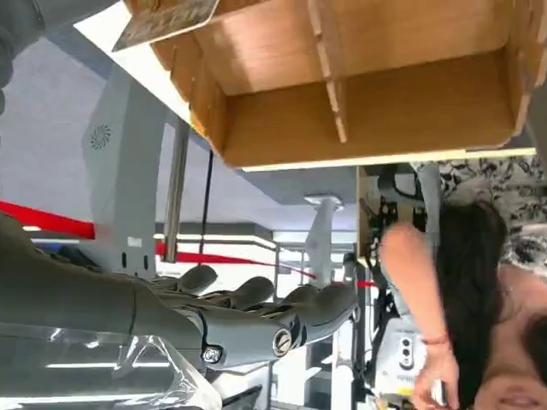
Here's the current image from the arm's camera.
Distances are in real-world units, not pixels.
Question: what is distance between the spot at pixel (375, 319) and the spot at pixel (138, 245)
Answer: Close to 123.7 cm.

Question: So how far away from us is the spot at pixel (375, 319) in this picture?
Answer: It's roughly 185.1 cm from the lens.

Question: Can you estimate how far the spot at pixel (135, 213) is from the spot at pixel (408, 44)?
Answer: approx 106.7 cm

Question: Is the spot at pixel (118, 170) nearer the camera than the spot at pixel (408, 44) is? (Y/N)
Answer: N

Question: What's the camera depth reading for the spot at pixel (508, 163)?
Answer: Its depth is about 75.4 cm.

